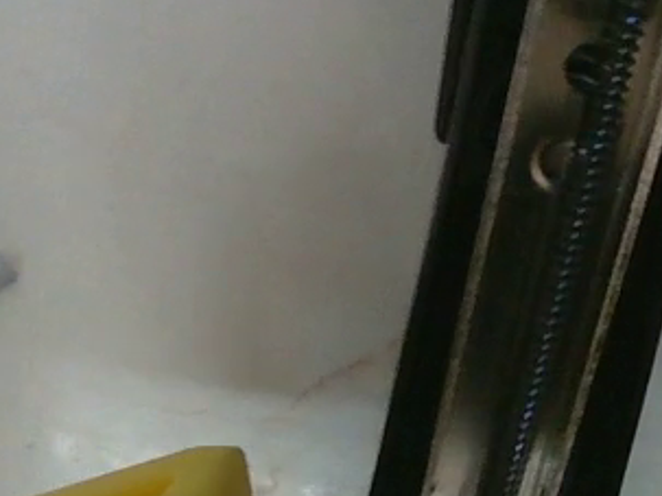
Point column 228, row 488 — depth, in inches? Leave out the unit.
3.6
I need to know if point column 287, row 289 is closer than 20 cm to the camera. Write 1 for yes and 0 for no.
1
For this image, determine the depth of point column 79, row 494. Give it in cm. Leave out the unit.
8.4
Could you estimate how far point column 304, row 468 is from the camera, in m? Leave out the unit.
0.112
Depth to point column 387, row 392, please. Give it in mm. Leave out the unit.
106
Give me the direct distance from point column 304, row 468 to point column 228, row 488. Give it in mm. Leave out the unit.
23
